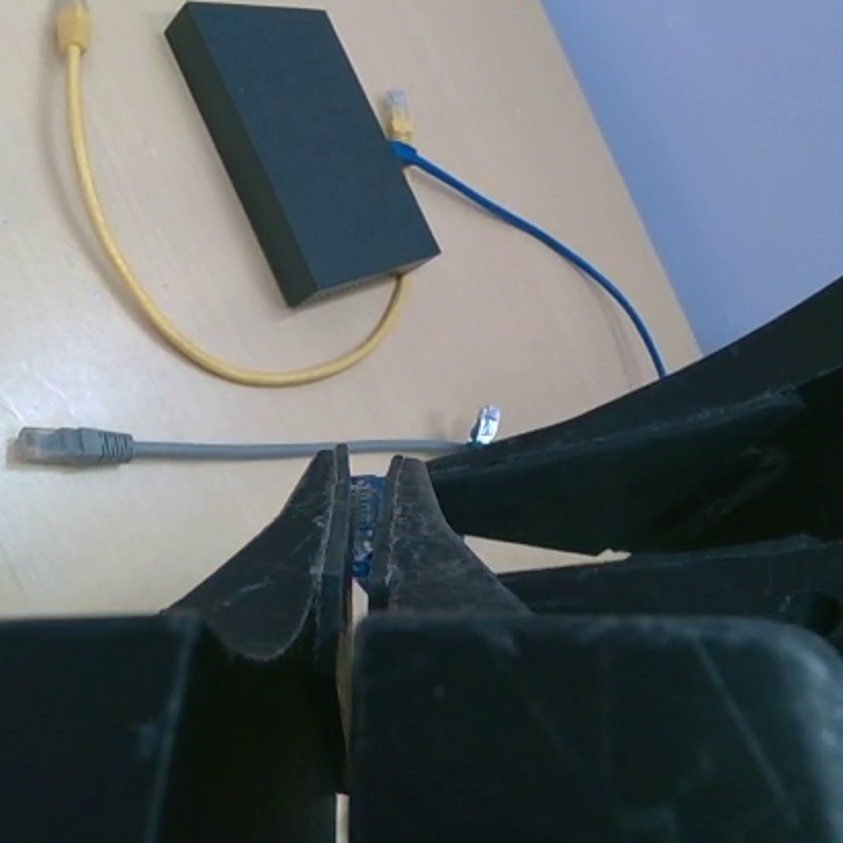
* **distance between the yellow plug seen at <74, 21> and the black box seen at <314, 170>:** 12.8cm.
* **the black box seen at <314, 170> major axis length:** 15.8cm.
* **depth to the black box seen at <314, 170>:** 41.3cm.
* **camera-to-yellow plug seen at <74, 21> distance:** 35.6cm.
